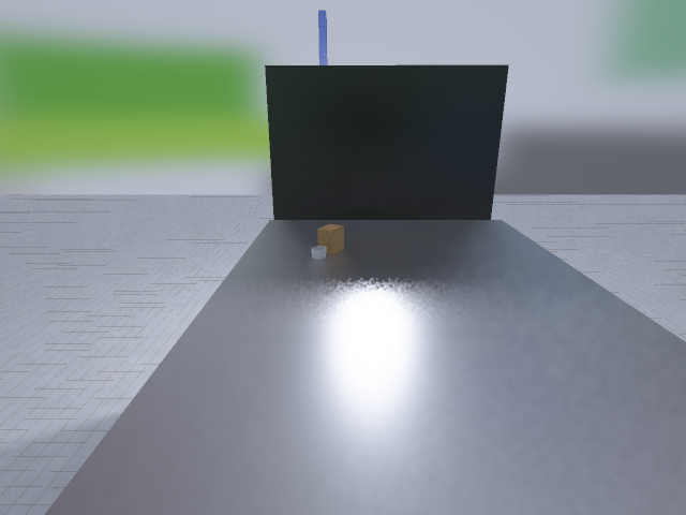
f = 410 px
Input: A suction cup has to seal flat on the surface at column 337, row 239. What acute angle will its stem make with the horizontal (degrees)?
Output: 0°.
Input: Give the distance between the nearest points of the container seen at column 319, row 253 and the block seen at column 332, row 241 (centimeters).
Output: 0.9 centimeters.
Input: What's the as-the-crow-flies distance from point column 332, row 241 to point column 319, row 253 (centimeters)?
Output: 4.8 centimeters.
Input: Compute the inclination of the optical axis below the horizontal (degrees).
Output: 19°.
